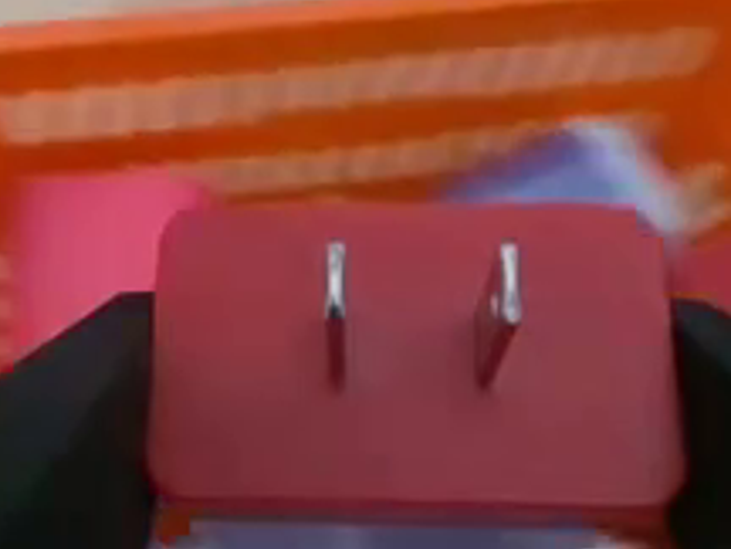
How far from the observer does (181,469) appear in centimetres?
9.3

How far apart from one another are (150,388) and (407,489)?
23 millimetres

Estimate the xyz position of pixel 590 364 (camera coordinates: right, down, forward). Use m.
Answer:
(0.019, 0.007, 0.096)

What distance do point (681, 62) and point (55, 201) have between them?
0.104 metres

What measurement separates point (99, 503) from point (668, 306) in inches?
2.06

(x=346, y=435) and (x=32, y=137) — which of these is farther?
(x=32, y=137)

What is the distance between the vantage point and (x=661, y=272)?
9.9cm

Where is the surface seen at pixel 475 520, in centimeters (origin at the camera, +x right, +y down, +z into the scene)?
(0.9, 2.0, 9.5)

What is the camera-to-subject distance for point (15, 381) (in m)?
0.082

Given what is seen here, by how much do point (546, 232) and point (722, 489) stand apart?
0.083 ft

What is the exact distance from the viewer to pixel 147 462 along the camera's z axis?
0.094 m

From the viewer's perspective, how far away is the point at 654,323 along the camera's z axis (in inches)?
3.86

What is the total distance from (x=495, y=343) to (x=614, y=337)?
14mm

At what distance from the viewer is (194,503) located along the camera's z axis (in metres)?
0.094

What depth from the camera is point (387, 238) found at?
0.099m

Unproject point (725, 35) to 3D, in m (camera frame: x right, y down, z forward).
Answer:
(0.058, -0.039, 0.177)

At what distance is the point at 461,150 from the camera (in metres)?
0.190

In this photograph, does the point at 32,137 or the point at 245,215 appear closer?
the point at 245,215

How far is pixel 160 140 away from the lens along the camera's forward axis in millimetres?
171

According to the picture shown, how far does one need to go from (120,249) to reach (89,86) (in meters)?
0.025
